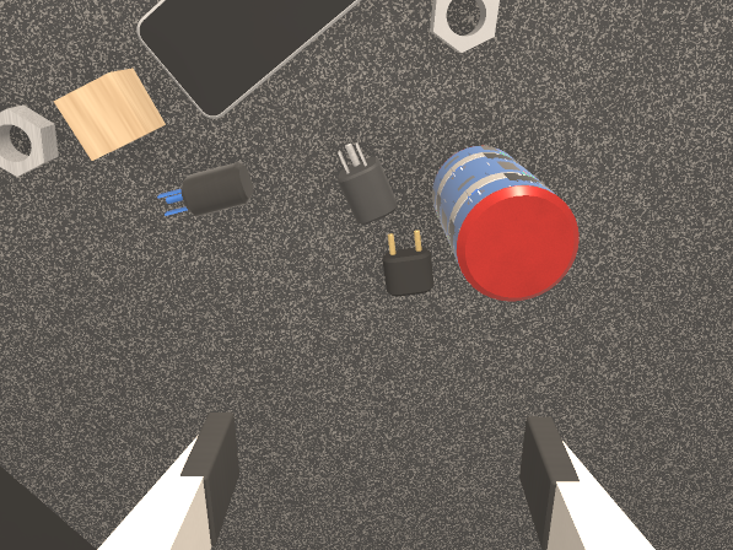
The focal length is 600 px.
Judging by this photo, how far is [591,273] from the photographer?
1.494 ft

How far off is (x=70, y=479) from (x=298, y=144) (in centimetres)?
35.9

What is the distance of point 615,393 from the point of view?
0.497 m

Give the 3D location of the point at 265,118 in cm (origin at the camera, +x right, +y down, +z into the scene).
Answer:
(-6.9, -10.7, 40.8)

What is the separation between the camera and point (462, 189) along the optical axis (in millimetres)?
347

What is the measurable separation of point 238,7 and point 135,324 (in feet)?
0.810

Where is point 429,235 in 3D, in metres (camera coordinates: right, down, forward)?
(0.046, -0.030, 0.442)

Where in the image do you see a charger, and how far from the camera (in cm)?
(366,187), 38.9 cm

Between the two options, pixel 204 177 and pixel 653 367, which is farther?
pixel 653 367

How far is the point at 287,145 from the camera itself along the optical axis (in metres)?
0.416

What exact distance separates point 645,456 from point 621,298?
0.159 metres

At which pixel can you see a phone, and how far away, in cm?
(241,31), 38.0 cm

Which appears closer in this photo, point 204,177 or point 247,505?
point 204,177

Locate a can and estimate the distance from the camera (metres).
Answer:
(504, 225), 0.312 metres

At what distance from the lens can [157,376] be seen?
1.591 ft

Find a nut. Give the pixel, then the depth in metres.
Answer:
[484, 21], 0.369 metres

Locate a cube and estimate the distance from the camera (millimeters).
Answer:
(109,112), 367 millimeters

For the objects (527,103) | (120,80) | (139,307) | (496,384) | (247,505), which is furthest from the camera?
(247,505)

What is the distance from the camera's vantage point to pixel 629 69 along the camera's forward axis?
1.309ft

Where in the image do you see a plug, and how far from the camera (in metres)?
[213,190], 0.392 metres

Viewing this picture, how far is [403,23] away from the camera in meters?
0.387

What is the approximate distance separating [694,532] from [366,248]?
1.373 ft

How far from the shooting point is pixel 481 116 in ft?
1.344
